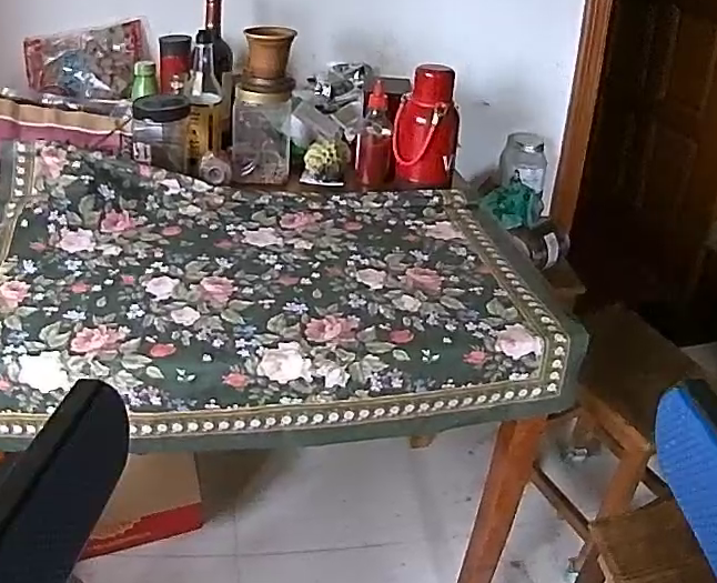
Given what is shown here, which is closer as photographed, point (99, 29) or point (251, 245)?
point (251, 245)

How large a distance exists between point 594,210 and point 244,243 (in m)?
2.014

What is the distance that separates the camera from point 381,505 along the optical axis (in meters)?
1.435

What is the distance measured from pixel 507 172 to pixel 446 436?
65.0 centimetres

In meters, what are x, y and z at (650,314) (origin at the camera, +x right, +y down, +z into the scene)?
(0.976, 0.098, 2.139)

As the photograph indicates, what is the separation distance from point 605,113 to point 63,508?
2.606m

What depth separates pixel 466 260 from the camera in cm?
90.9

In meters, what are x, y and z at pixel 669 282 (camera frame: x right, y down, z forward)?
(1.103, -0.009, 2.245)

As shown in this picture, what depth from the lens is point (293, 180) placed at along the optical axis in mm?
1103

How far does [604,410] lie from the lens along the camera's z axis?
42.15 inches

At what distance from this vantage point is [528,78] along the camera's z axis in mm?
1389

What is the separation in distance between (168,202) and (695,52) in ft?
5.897

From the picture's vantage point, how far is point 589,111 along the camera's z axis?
4.752 ft

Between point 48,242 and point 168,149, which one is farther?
point 168,149

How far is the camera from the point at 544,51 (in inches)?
53.70

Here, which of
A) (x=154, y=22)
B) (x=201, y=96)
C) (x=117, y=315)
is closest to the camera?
(x=117, y=315)

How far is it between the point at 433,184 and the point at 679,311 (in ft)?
4.740

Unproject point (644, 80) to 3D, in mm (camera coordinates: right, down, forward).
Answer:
(1018, -731, 2182)

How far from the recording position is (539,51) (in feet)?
4.468

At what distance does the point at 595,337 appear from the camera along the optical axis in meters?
1.229

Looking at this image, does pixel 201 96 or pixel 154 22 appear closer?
pixel 201 96

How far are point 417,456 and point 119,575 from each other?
2.383 ft

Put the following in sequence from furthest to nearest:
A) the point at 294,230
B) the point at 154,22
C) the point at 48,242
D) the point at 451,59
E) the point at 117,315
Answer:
1. the point at 451,59
2. the point at 154,22
3. the point at 294,230
4. the point at 48,242
5. the point at 117,315
